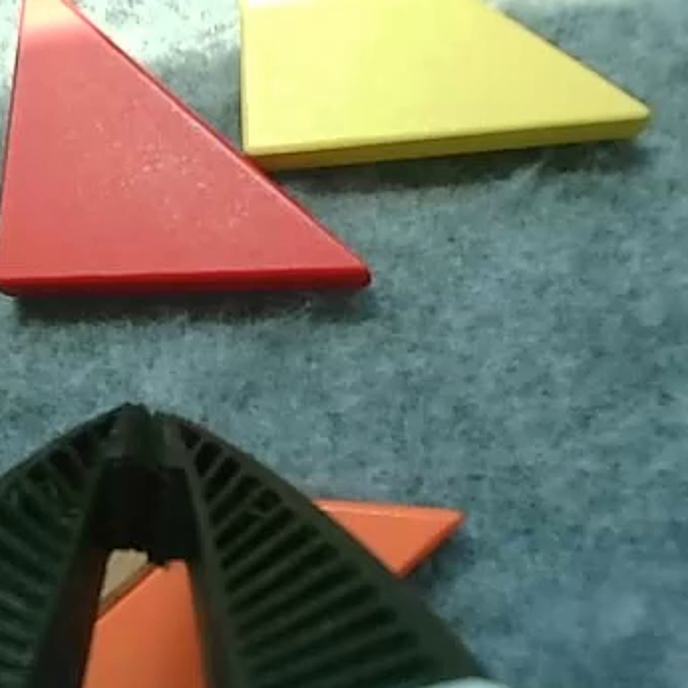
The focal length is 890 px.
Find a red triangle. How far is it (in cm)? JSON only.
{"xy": [126, 197], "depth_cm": 16.0}
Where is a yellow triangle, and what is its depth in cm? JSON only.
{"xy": [372, 58], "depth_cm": 16.1}
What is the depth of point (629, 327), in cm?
14.6
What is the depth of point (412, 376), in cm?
15.0
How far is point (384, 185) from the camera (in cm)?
16.1
